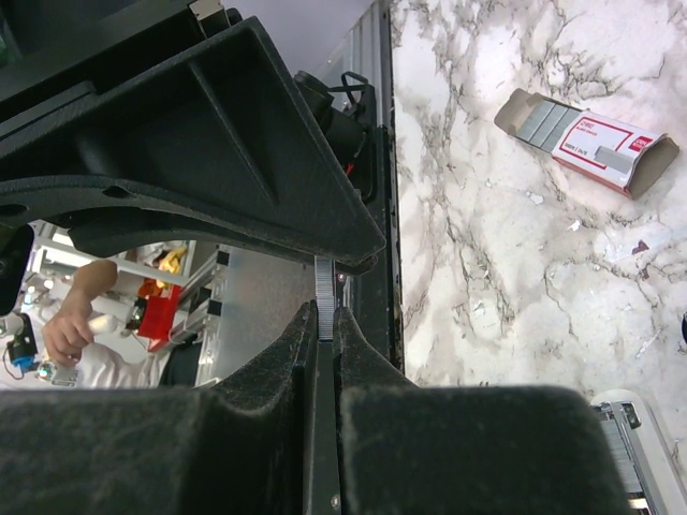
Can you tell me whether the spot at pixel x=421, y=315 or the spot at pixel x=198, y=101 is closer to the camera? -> spot at pixel x=198, y=101
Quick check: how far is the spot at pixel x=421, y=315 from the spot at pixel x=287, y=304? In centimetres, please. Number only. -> 28.2
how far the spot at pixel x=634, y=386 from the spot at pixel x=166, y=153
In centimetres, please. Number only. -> 26.4
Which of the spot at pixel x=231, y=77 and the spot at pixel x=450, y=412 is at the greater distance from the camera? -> spot at pixel x=231, y=77
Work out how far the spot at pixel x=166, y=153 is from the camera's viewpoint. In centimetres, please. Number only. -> 13.2
